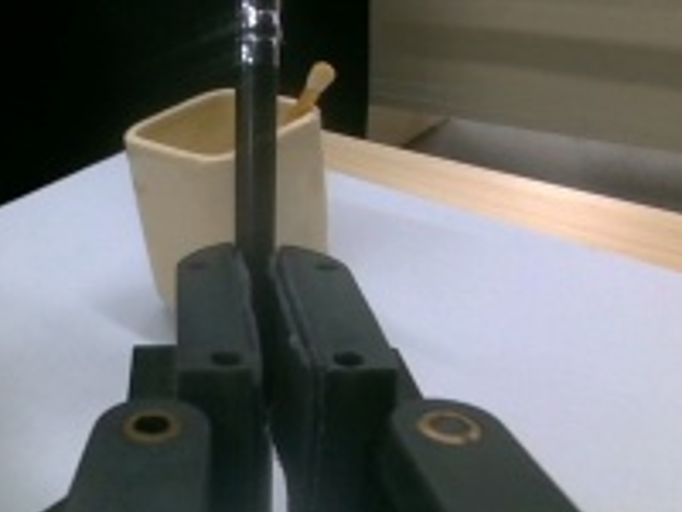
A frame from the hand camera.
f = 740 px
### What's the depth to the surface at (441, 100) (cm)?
177.2cm.

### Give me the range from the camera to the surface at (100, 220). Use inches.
21.2in.

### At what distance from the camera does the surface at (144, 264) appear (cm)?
47.7cm.

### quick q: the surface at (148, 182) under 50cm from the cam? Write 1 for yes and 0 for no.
1

